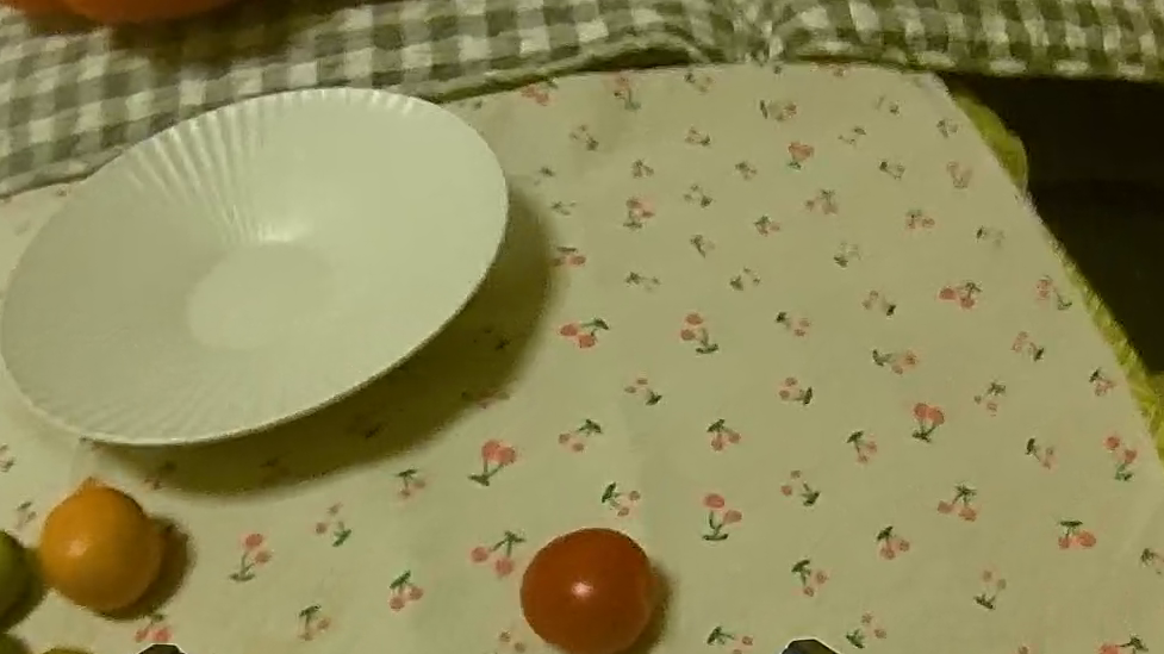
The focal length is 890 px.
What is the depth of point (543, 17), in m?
0.423
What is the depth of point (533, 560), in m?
0.249
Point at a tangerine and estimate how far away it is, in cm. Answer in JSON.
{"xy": [99, 552], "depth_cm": 25.9}
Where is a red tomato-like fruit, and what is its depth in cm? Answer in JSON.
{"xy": [589, 590], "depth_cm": 23.3}
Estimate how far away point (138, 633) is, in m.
0.269
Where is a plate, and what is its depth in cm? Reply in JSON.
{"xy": [284, 245], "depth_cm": 37.6}
